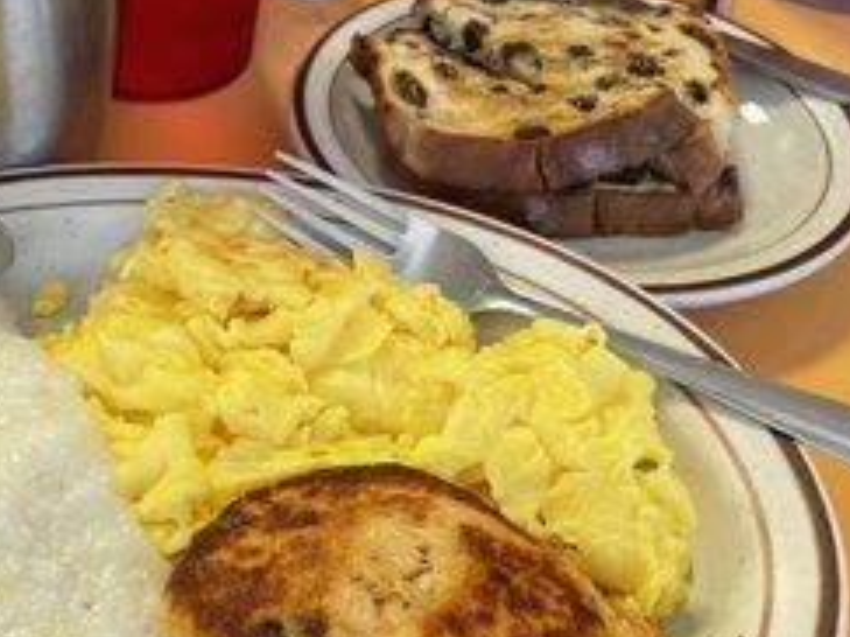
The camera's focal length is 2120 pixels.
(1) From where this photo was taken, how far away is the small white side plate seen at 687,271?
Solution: The small white side plate seen at 687,271 sits about 54.9 centimeters away.
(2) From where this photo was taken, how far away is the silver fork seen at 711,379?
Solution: The silver fork seen at 711,379 sits about 48.5 centimeters away.
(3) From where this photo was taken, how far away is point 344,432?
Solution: Point 344,432 sits about 49.7 centimeters away.
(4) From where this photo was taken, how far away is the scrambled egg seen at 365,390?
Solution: The scrambled egg seen at 365,390 sits about 49.6 centimeters away.
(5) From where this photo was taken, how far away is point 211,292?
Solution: Point 211,292 sits about 51.1 centimeters away.
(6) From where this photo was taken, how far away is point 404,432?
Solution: Point 404,432 sits about 49.5 centimeters away.
